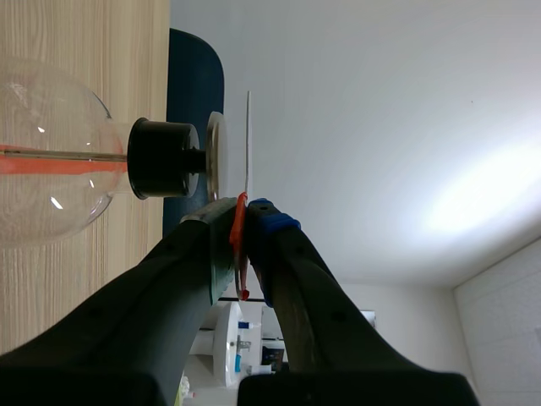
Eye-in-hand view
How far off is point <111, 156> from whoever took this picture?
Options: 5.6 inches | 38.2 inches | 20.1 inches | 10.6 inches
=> 5.6 inches
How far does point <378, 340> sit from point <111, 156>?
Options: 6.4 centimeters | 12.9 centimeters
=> 12.9 centimeters
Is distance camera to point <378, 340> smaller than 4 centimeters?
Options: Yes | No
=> No
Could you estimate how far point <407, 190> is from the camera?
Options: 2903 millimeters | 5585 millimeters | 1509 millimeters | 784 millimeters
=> 1509 millimeters
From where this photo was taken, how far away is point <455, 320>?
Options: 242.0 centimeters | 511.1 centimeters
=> 242.0 centimeters
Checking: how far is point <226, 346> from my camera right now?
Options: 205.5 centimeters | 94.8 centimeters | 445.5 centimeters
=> 205.5 centimeters
